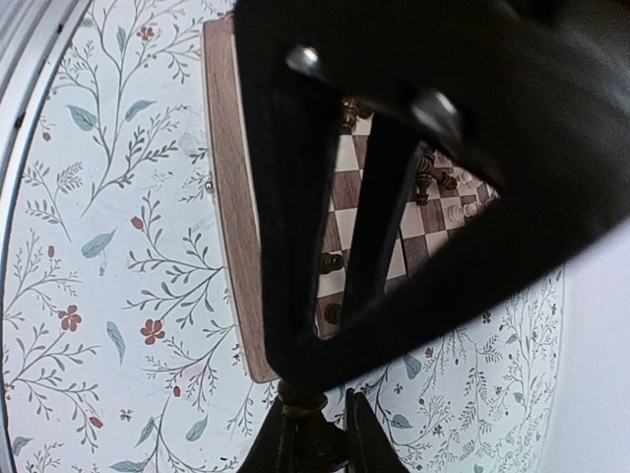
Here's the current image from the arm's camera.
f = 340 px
Which is the more distant of pixel column 59, row 345 and pixel column 409, row 141? Tell me briefly. -> Pixel column 59, row 345, it's more distant.
When you look at this picture and think about how far things are from the camera, which would you say is nearer, pixel column 247, row 61 or pixel column 191, row 233? Tell me briefly. -> Pixel column 247, row 61 is closest.
Estimate how far from the lens pixel column 338, row 241 is. I need it in mm. Roughly is fine. Tell me briefly. -> Looks like 253 mm.
I want to know how far pixel column 238, row 290 is from the camera. I need it in mm. Roughly is fine. Tell me briefly. -> 218 mm.
What distance is pixel column 221, row 91 from the camera at? I need it in mm. Roughly is fine. Tell me briefly. -> Somewhere near 227 mm.
Work out how far pixel column 191, row 233 is from pixel column 59, row 345. I need it in mm. Roughly is fine. Tell me briefly. -> approx 131 mm
